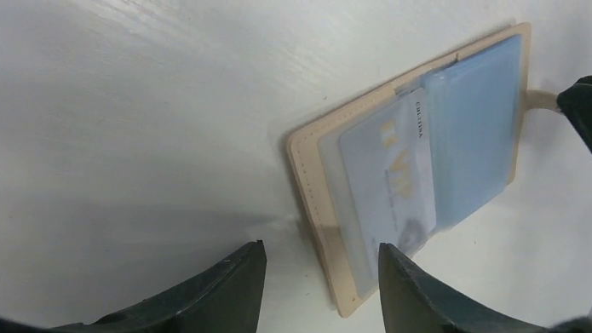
Query: Does the right side of the frame lie nearer to the card holder @ (404,159) than the left side does?
A) no
B) yes
Result: B
Query: Does the card holder @ (404,159) appear somewhere other than left of the photo's centre?
A) yes
B) no
Result: A
